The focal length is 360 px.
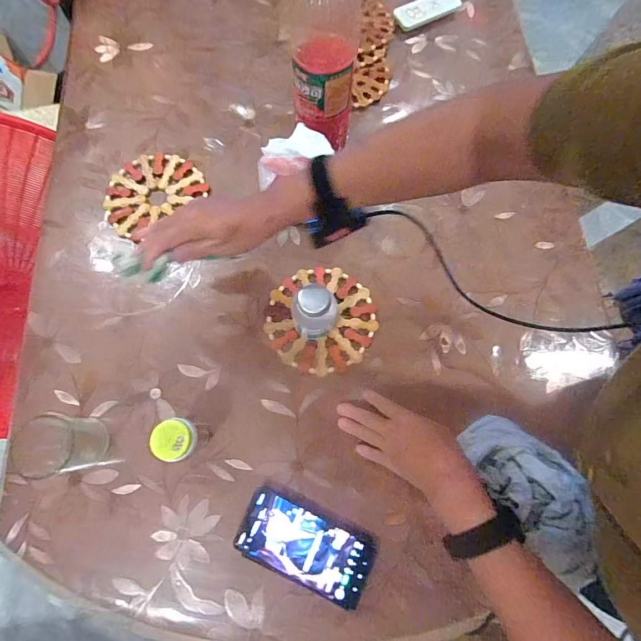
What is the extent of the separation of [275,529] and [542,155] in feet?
1.553

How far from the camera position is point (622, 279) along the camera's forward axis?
2.794 ft

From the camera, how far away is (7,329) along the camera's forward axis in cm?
77.0

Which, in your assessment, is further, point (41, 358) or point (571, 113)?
point (41, 358)

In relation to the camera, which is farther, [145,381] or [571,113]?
[145,381]

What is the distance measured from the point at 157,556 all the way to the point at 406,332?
0.439 m

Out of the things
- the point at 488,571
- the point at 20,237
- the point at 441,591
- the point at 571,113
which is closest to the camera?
the point at 571,113

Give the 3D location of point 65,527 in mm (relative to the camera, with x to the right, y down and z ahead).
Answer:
(-323, 262, 458)

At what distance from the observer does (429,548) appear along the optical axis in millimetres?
458

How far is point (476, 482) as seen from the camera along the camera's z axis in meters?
0.350

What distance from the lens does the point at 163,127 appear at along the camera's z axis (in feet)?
2.070

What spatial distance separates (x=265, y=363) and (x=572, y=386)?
0.434 m

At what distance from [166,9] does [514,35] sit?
68.8 centimetres

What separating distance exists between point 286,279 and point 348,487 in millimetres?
304

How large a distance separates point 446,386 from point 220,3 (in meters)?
0.848

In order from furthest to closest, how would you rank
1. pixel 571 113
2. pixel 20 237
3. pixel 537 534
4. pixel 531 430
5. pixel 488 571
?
pixel 20 237 > pixel 531 430 > pixel 537 534 > pixel 488 571 > pixel 571 113

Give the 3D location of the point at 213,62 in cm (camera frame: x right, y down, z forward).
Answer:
(-20.4, -49.0, 68.5)

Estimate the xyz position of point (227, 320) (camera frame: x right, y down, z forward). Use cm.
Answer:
(-13.8, 0.0, 53.3)

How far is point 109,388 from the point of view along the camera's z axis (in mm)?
505

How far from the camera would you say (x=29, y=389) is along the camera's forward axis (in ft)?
1.643

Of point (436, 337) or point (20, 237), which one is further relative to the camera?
point (20, 237)

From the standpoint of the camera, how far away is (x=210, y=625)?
1.421 ft

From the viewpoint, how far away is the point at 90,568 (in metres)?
0.448
